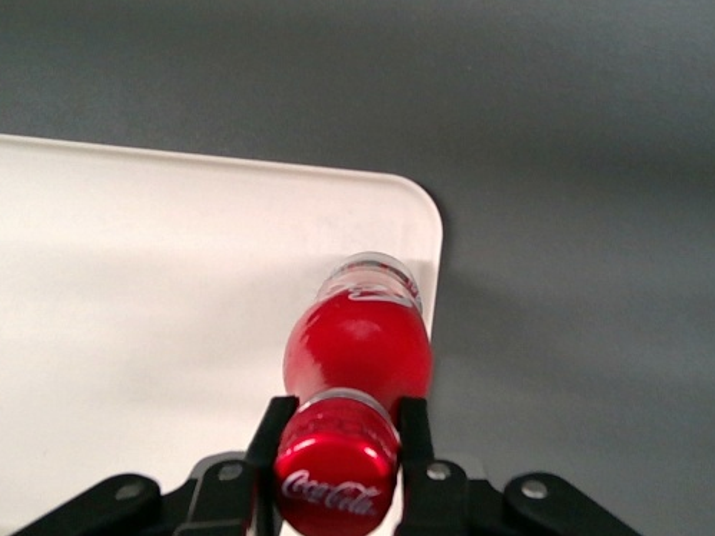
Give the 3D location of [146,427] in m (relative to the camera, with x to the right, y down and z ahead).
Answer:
(-0.133, 0.101, 0.359)

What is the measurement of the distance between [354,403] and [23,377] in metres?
0.32

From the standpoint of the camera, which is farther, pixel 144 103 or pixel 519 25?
pixel 144 103

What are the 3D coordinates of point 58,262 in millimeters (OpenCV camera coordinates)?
(-186, -3, 347)

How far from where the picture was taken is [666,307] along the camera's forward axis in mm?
323

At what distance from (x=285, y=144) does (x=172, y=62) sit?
8.3 centimetres

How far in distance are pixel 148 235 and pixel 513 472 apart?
0.882ft

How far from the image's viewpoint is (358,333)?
17.4 centimetres

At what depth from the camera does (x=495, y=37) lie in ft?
1.01

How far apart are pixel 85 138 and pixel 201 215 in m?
0.08

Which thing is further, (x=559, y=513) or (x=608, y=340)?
(x=608, y=340)

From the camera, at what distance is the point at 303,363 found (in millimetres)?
173

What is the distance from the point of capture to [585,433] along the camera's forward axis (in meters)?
0.34

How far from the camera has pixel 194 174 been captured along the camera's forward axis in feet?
1.09

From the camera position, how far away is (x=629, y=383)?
33.2 centimetres

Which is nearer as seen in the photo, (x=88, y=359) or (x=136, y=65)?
(x=136, y=65)

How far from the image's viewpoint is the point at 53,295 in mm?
350

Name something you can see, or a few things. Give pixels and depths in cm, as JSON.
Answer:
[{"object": "bottle", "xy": [357, 351], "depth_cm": 16.8}, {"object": "cream-white tray", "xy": [111, 326], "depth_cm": 35.0}]
